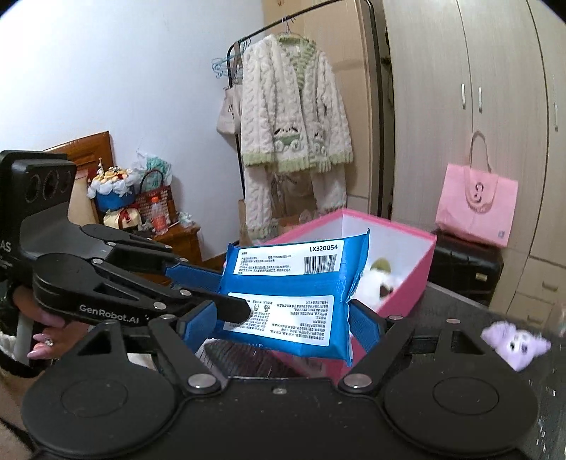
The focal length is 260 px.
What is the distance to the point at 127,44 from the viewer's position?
0.934 meters

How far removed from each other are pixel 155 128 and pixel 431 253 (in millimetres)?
1426

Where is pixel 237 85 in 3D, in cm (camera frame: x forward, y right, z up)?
(122.5, -22.4, 86.3)

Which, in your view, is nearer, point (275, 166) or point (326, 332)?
point (326, 332)

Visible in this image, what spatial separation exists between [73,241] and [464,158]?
3.839ft

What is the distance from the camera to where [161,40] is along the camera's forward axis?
1040 mm

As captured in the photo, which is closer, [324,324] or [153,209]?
[324,324]

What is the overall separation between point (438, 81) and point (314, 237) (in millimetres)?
911

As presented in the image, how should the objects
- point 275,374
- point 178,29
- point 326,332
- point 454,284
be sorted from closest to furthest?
1. point 326,332
2. point 275,374
3. point 454,284
4. point 178,29

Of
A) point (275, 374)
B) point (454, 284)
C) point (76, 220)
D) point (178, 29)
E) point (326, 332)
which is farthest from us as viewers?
point (178, 29)

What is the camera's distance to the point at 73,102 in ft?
2.888

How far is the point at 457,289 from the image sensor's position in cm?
81.8

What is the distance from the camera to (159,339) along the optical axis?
74 millimetres

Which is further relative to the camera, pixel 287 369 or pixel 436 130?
pixel 436 130

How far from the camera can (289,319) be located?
148 mm

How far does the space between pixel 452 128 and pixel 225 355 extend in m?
1.092

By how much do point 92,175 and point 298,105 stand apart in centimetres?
102.2

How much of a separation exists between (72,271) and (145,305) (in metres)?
0.052

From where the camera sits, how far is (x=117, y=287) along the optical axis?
0.124 m

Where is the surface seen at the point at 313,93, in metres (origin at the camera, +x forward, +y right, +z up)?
(1.055, 0.159, 0.695)

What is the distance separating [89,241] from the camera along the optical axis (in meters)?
0.158

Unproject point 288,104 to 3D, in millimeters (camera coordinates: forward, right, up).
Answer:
(989, 41, 588)

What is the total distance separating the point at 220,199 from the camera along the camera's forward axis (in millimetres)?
1651
